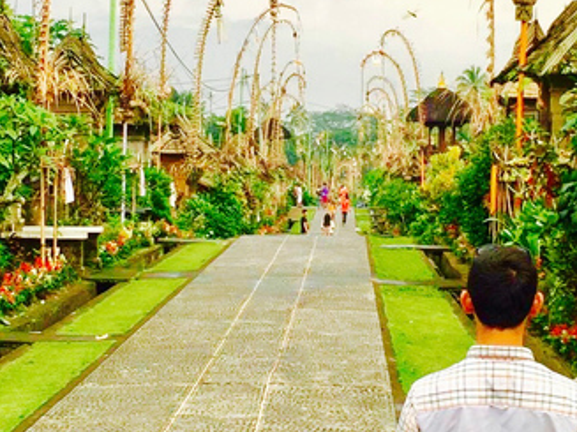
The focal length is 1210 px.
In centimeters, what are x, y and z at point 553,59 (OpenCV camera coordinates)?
(348, -207, 1609)

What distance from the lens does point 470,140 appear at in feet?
76.8

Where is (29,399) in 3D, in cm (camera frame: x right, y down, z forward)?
(-217, 153, 999)

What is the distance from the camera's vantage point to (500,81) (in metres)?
20.0

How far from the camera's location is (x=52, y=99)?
19.2 meters

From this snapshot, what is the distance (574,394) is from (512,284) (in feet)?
1.01

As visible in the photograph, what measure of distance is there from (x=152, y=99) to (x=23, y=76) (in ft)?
46.7

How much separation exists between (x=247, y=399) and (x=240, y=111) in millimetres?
39739

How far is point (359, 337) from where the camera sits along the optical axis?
12873 millimetres

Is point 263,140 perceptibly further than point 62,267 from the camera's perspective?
Yes

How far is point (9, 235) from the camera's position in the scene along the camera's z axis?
704 inches

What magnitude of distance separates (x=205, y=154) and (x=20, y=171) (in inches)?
752

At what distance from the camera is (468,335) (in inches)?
537

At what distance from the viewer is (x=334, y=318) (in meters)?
14.4

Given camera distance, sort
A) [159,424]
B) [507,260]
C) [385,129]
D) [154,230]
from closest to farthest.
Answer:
1. [507,260]
2. [159,424]
3. [154,230]
4. [385,129]

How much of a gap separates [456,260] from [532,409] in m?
18.6

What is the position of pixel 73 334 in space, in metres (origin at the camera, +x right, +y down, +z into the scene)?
(-2.41, 1.32, 13.40)

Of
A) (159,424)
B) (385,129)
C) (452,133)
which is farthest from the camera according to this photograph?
(385,129)

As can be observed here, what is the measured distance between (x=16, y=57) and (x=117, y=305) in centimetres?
434

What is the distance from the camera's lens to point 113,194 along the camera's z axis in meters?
23.5

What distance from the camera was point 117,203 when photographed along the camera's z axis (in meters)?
24.5

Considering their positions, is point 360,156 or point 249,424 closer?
point 249,424

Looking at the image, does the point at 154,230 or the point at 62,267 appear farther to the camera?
the point at 154,230
